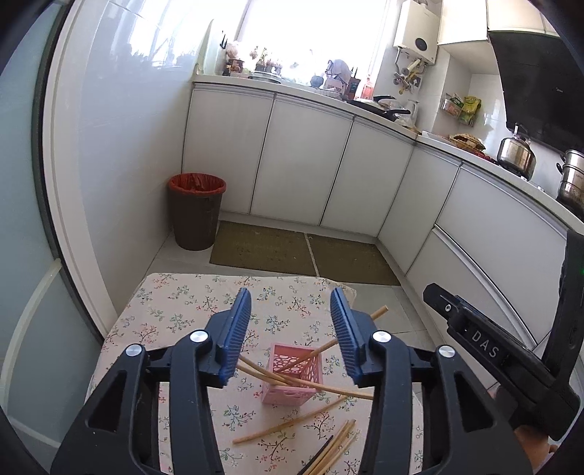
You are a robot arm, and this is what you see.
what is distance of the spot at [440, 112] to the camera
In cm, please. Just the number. 113.2
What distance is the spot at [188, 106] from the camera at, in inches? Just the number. 33.1
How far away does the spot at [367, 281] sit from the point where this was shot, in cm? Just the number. 109.3
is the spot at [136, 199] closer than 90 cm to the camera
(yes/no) Yes.
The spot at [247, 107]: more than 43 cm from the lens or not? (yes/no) Yes.
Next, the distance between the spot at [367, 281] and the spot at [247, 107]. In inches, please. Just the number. 40.3
